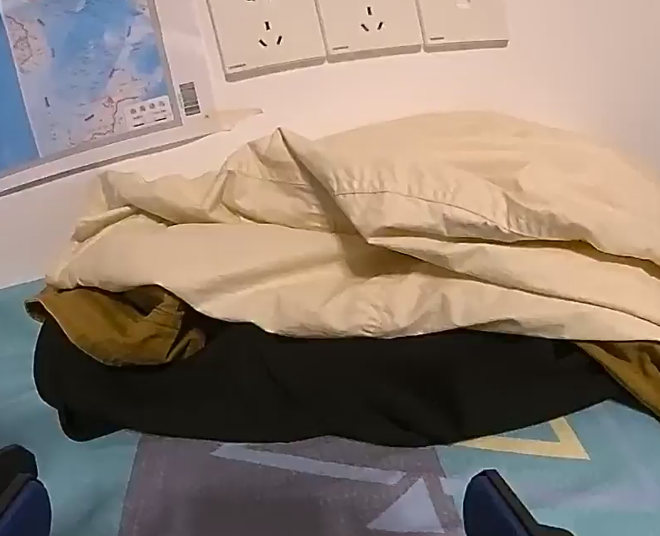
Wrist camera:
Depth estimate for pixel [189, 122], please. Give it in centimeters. About 42.7 cm.
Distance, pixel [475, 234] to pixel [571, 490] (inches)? That's roughly 5.7 in.
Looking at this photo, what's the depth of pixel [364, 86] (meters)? Approximately 0.436 m.
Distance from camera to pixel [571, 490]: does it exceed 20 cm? Yes
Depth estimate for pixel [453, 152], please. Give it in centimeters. It's roughly 29.8 cm from the lens.
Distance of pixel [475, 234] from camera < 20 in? Yes
